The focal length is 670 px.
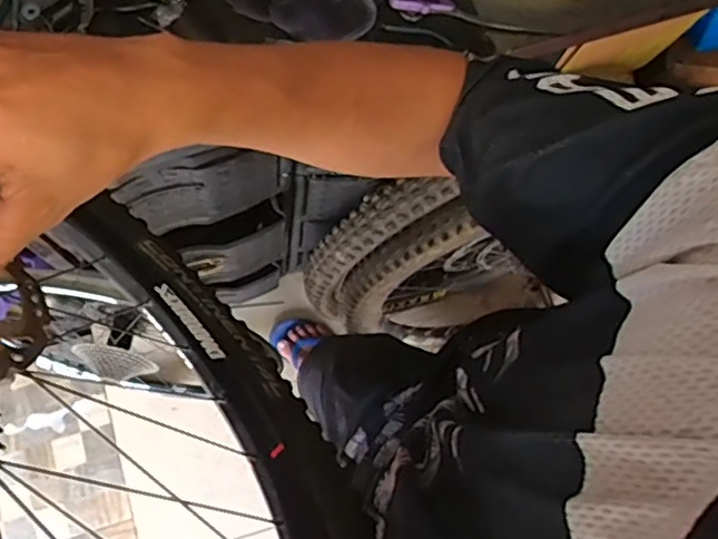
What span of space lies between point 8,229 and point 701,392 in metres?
0.275

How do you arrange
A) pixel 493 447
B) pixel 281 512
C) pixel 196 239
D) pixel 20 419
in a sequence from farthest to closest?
pixel 20 419, pixel 196 239, pixel 281 512, pixel 493 447

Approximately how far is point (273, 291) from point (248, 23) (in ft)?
2.704

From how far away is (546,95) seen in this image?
0.381m

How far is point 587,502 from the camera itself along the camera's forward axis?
0.261 metres

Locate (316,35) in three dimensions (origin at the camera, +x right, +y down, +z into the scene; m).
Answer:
(-0.047, -0.253, 0.705)

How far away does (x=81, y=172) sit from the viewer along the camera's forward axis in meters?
0.275

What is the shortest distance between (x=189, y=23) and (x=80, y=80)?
47.7cm

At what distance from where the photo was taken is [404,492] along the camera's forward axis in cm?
43.9

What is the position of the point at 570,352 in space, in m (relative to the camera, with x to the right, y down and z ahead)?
(0.095, 0.037, 0.330)

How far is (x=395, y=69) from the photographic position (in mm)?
395

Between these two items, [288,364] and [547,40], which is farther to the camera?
[288,364]

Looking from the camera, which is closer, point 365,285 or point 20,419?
point 365,285

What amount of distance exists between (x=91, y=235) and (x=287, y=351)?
0.873 metres

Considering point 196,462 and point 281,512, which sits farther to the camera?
point 196,462

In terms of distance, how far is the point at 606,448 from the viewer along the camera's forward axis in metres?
0.264

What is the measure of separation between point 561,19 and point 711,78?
1.821 ft

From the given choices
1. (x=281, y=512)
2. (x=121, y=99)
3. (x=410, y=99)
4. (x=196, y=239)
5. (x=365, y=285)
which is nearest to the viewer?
(x=121, y=99)

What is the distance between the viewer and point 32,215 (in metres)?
0.274

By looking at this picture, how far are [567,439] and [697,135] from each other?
13.6cm

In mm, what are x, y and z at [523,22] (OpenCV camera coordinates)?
(171, -264, 731)

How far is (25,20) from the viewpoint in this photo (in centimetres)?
67.1

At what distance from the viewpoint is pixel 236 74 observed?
0.320m
